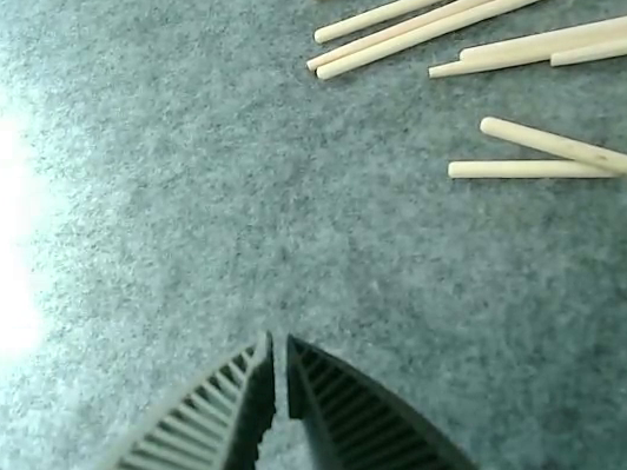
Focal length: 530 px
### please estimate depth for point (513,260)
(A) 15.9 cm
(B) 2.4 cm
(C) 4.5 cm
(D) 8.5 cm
A

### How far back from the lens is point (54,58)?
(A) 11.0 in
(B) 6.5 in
A

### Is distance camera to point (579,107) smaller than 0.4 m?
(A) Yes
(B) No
A

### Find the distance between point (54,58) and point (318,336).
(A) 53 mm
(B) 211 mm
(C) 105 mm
B

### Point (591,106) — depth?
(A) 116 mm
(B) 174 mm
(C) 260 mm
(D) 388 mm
B

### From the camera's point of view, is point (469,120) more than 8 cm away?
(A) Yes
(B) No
A

